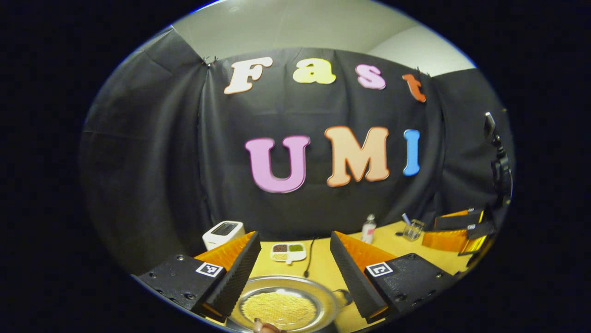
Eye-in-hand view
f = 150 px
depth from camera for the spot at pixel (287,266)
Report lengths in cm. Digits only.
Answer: 49.5
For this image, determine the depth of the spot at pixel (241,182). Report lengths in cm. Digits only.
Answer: 71.3
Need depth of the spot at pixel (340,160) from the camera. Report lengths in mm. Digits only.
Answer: 680
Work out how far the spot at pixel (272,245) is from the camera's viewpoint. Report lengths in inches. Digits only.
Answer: 26.1
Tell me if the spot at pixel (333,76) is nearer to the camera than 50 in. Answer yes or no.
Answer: yes
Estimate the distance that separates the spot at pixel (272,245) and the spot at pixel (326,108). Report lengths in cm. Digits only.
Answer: 82.2
